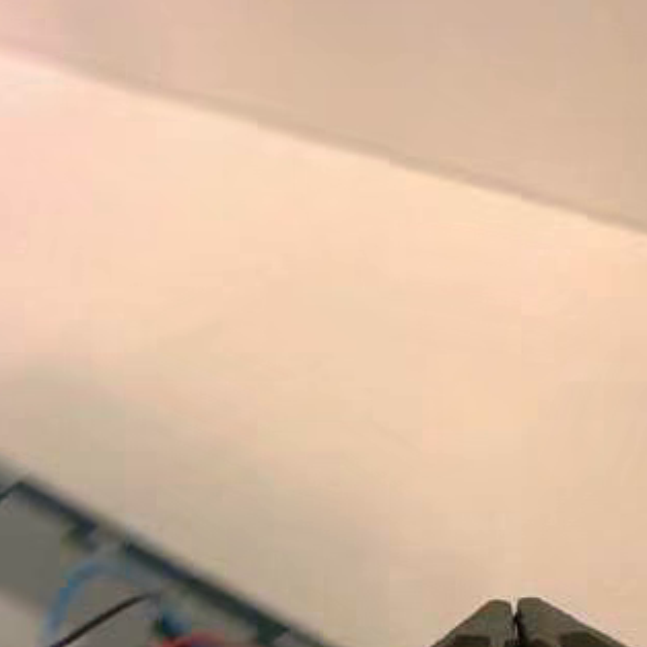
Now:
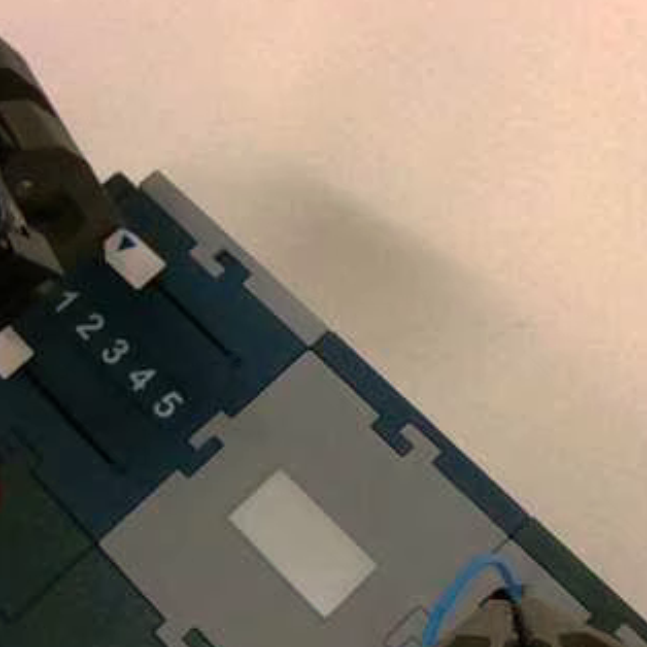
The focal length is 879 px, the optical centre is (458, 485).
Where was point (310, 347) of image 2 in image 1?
[11, 488]
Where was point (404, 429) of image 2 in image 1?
[93, 532]
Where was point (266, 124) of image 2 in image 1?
out of view
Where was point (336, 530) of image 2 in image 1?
[44, 622]
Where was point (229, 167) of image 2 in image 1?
out of view
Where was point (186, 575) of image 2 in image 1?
out of view
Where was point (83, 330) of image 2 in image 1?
out of view
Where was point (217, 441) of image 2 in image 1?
out of view
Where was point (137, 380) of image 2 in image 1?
out of view
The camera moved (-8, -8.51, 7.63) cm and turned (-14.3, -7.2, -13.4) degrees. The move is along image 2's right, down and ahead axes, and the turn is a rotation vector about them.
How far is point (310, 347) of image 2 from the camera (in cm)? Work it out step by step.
Match in image 1: (11, 488)
Lens distortion: small
Without the rotation = (11, 488) rotated by (14.3, 7.2, 13.4) degrees = (162, 180)
Parallax in y = 180 − 347 = -167 px
Pixels from centre = 180 − 485 = -305 px
Depth = (focal length × move down − pixels from centre × move ahead) ÷ parallax = (879 × (-8.51) − (-305) × 7.63) ÷ (-167) = (-7480.29 − (-2327.15)) ÷ (-167) = -5153.14 ÷ (-167) = 30.9 cm
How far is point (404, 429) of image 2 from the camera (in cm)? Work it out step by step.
Match in image 1: (93, 532)
Lens distortion: small
Without the rotation = (93, 532) rotated by (14.3, 7.2, 13.4) degrees = (232, 242)
Parallax in y = 242 − 429 = -187 px
Pixels from centre = 242 − 485 = -243 px
Depth = (focal length × move down − pixels from centre × move ahead) ÷ parallax = (879 × (-8.51) − (-243) × 7.63) ÷ (-187) = (-7480.29 − (-1854.09)) ÷ (-187) = -5626.2 ÷ (-187) = 30.1 cm
